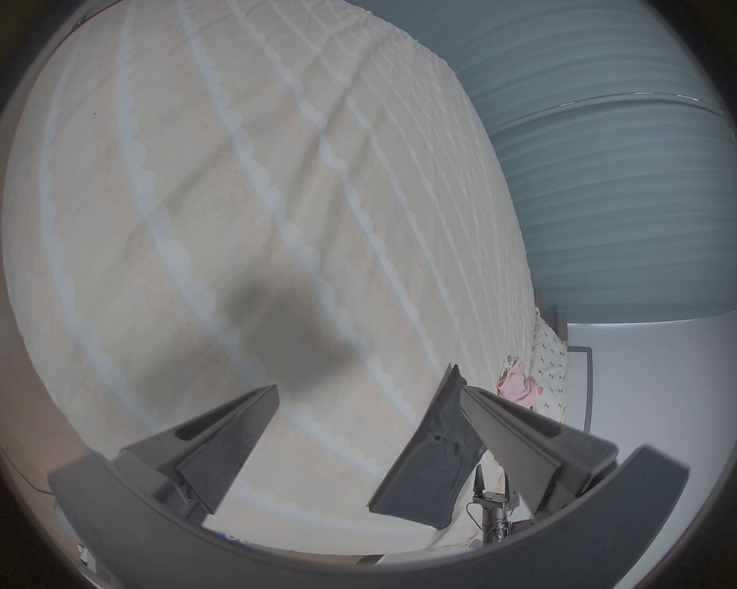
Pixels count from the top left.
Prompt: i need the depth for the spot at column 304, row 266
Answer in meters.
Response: It's about 0.146 meters away.

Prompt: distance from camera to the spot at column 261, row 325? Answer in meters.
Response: Somewhere near 0.123 meters.

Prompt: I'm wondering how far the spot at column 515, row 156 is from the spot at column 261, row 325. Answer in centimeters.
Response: Estimated: 159.7 centimeters.

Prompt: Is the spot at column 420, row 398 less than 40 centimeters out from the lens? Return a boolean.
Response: True

